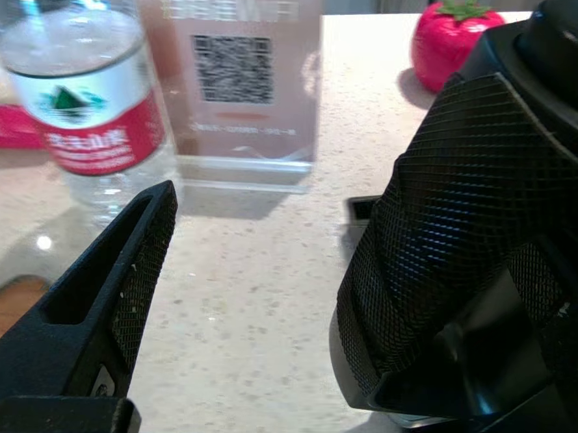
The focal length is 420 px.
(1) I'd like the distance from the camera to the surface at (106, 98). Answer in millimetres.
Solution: 192
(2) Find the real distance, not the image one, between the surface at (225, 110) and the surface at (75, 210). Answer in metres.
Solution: 0.121
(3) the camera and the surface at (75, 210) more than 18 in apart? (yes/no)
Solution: no
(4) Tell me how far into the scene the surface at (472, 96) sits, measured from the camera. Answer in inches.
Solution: 2.9
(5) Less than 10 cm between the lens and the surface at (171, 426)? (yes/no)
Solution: no
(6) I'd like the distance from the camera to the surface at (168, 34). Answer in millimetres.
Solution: 244
